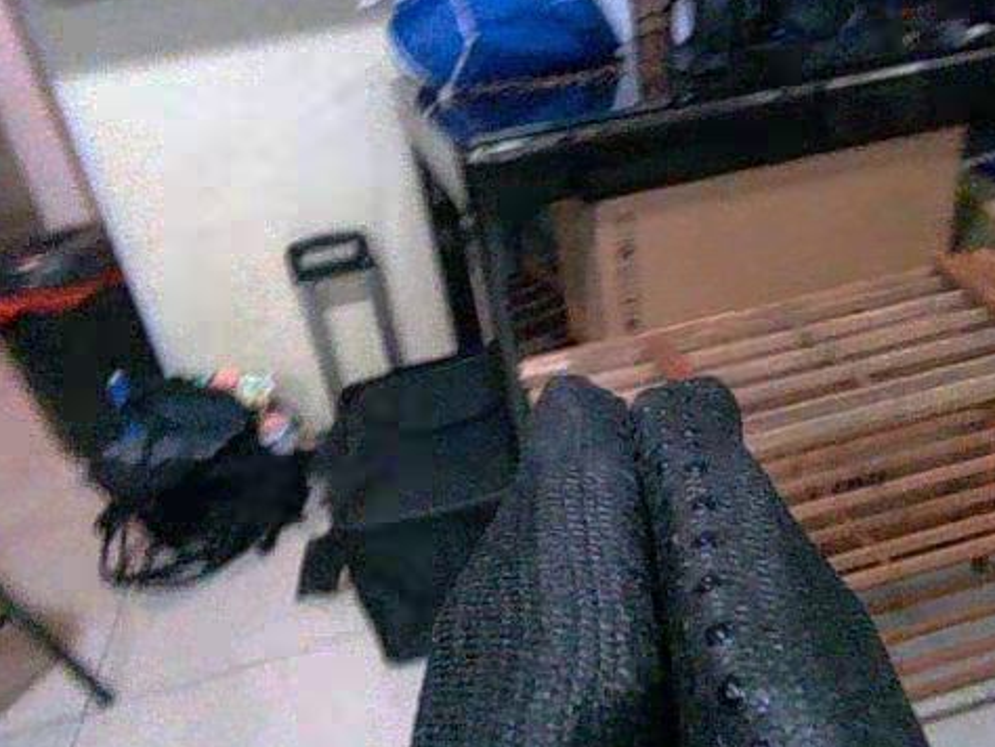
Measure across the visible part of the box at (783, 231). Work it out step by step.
Real size ≈ 46.5 cm
Opposite edges: (563, 274), (952, 199)
Apparent size = sqrt((952 - 563)^2 + (274 - 199)^2) = 396 px
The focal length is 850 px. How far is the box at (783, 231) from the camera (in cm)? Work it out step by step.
Distance from the camera = focal length * real size / apparent size = 850 * 46.5 / 396 = 99.8 cm
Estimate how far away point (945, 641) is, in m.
0.96
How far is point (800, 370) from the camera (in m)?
0.81
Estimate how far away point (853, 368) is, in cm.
78.8
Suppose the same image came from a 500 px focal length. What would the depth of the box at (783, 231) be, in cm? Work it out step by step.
Distance from the camera = focal length * real size / apparent size = 500 * 46.5 / 396 = 58.7 cm
